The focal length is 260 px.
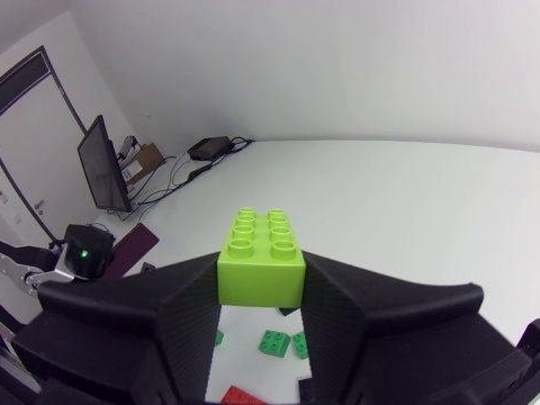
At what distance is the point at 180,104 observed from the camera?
1.279 m

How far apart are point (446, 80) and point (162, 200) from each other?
3.324 ft

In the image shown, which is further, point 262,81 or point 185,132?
point 185,132

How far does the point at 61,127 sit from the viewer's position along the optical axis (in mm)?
1927

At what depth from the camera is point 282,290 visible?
0.089 m

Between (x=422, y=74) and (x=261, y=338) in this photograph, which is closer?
(x=261, y=338)

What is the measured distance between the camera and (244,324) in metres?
0.362

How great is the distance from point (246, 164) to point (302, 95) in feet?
0.975

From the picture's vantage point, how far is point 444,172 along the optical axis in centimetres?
41.0

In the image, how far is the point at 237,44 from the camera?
718 mm

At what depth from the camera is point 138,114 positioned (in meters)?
1.936

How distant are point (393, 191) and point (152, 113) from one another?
1789 mm

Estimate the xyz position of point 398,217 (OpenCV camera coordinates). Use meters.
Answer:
(0.217, 0.028, 0.393)

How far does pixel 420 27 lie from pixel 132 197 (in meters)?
1.393

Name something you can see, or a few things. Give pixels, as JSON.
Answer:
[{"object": "lime brick", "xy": [260, 253]}]

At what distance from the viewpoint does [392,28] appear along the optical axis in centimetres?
39.8

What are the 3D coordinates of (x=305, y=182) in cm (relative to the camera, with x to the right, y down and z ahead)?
(8.5, -4.7, 60.9)
